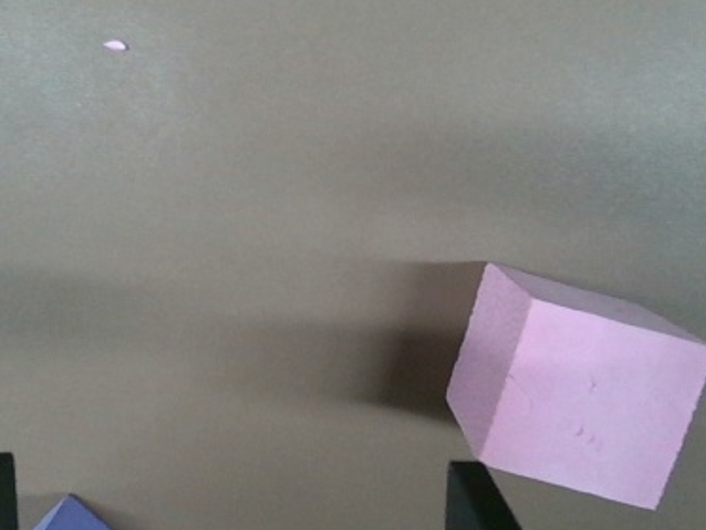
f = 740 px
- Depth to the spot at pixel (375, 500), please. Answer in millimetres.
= 319
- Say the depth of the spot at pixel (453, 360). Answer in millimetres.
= 309
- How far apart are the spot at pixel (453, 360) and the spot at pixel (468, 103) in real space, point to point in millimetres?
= 104
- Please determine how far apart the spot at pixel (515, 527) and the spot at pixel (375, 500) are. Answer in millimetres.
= 200
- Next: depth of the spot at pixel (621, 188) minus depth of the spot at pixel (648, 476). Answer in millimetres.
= 40
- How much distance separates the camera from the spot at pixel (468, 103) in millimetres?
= 288
